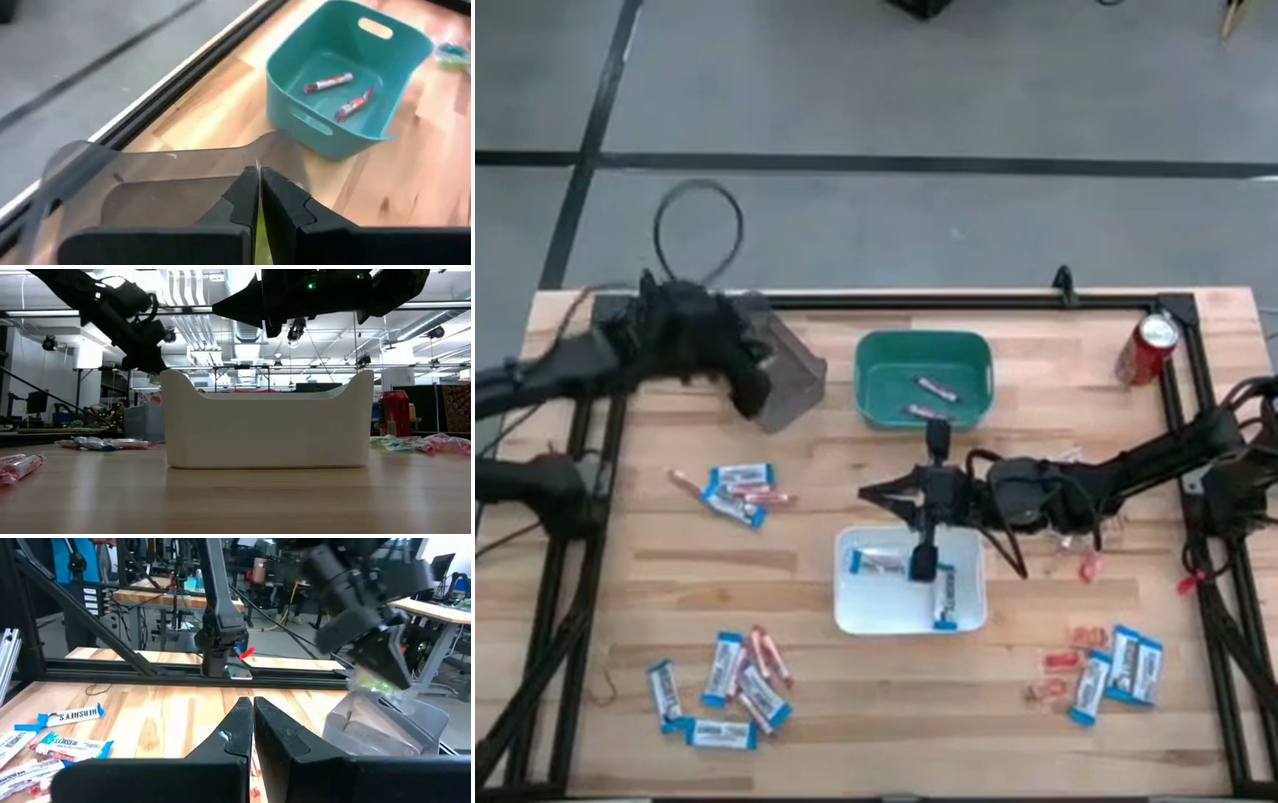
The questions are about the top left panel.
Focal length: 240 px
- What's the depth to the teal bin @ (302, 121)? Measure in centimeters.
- 24.6 centimeters.
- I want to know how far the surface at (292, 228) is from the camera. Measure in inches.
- 2.5 inches.
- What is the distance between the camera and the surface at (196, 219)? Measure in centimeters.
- 23.2 centimeters.
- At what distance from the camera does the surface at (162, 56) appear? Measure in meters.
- 1.570 meters.
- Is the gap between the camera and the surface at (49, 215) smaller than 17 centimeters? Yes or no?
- No.
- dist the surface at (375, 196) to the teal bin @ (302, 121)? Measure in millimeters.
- 123 millimeters.
